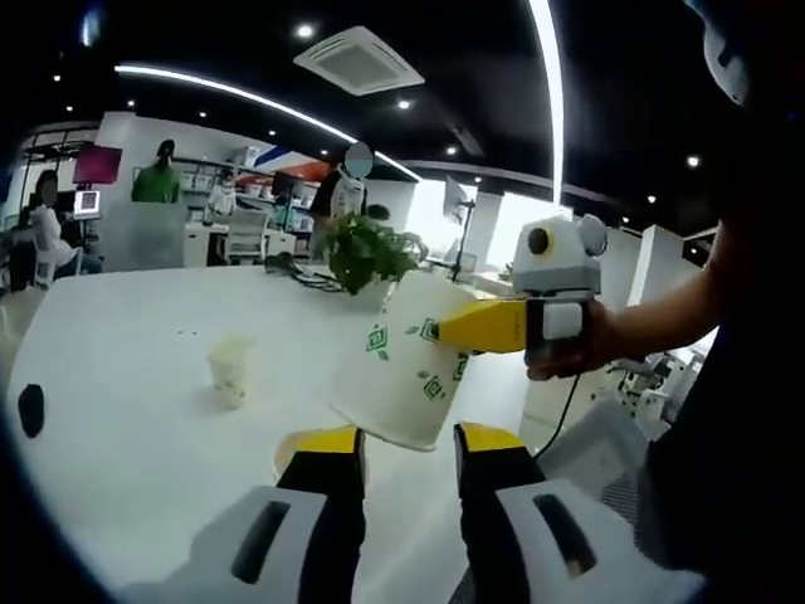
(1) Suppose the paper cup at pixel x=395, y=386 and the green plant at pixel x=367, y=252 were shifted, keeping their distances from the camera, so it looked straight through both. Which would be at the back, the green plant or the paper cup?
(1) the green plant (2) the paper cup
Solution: (1)
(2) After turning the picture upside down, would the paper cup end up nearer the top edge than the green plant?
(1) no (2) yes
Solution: (2)
